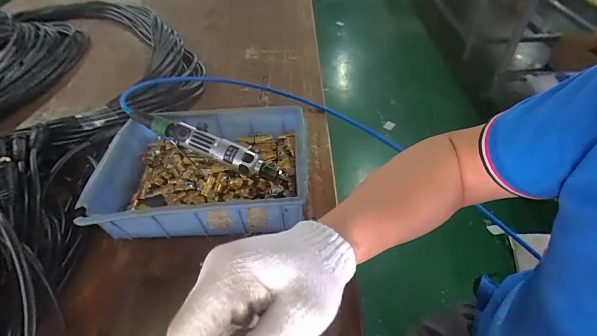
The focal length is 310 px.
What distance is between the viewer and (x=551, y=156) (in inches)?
10.52

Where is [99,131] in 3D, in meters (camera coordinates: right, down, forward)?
(-0.376, -0.069, 0.586)

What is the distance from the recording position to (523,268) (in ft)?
3.758

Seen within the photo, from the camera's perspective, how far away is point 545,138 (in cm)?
26.7

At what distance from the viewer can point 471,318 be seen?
478 mm

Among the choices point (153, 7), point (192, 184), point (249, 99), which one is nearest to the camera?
point (192, 184)

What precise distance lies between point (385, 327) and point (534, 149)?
1.014 metres

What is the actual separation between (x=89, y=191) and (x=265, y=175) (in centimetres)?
23.4

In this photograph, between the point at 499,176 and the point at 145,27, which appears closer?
the point at 499,176

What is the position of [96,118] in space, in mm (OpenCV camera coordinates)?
(-388, -94, 596)

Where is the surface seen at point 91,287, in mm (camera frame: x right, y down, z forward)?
(-265, 153, 397)

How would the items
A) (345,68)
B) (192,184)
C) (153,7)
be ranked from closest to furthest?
(192,184), (153,7), (345,68)

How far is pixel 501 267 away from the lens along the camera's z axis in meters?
1.179

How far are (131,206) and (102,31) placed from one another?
0.751m

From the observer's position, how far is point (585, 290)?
22.9 centimetres

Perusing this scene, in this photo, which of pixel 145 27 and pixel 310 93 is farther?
pixel 145 27

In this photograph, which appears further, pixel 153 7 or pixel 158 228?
pixel 153 7

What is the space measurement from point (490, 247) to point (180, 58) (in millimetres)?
1250

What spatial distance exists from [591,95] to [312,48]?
572 millimetres

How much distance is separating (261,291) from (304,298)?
26 millimetres

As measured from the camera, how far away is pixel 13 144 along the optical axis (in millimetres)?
507

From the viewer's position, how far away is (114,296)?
38.7 centimetres

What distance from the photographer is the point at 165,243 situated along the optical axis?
1.461ft
